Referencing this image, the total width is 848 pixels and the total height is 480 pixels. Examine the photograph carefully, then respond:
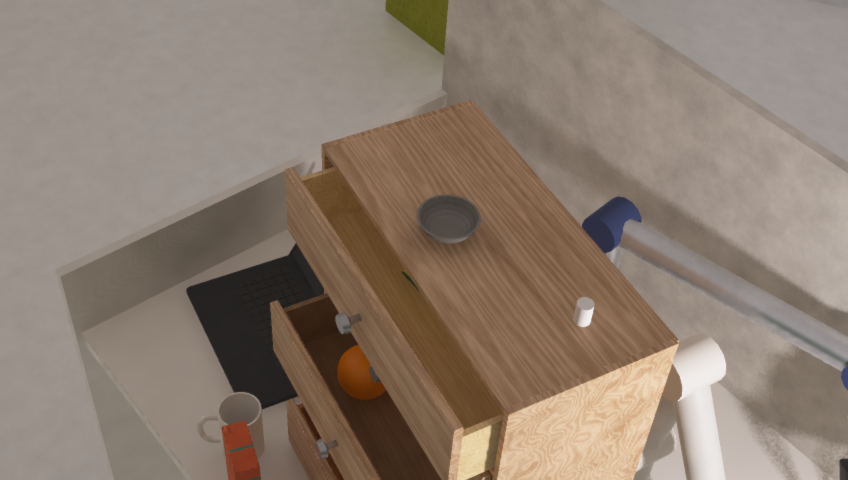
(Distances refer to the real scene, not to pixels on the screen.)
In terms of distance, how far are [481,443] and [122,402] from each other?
1.222m

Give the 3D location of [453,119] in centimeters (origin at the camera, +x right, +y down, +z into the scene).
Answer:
(4.1, -16.7, 156.2)

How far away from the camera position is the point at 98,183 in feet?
12.000

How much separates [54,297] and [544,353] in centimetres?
237.1

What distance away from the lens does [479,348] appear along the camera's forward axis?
1.279 metres

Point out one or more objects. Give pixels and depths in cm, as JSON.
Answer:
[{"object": "cylinder", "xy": [583, 311], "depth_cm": 129.1}]

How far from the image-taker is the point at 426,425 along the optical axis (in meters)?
1.288

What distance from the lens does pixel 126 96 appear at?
13.039 ft

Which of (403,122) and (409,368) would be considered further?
(403,122)

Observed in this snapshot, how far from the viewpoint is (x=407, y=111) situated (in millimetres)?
2321

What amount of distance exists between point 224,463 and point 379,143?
27.13 inches

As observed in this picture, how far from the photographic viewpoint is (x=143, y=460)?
2444mm

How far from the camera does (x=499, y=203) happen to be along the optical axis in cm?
144.9

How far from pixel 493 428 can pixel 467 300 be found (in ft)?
0.525

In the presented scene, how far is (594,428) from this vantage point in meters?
1.342

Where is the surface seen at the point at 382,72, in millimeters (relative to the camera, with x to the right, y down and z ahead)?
(-153, -617, 4147)

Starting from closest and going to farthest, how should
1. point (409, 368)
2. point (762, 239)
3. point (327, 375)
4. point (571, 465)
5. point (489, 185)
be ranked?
point (409, 368)
point (571, 465)
point (489, 185)
point (327, 375)
point (762, 239)
